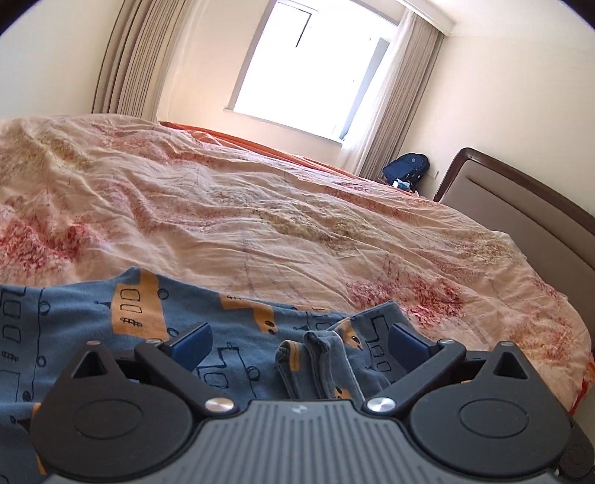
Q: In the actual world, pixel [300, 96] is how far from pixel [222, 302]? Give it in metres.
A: roughly 3.357 metres
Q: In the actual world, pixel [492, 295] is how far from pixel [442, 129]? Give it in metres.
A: roughly 2.316 metres
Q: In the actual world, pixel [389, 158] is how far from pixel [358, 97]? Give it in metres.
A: roughly 0.937 metres
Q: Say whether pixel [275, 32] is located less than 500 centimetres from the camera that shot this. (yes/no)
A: yes
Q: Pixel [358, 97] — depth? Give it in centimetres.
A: roughly 293.8 centimetres
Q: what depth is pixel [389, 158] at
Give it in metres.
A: roughly 2.772 metres
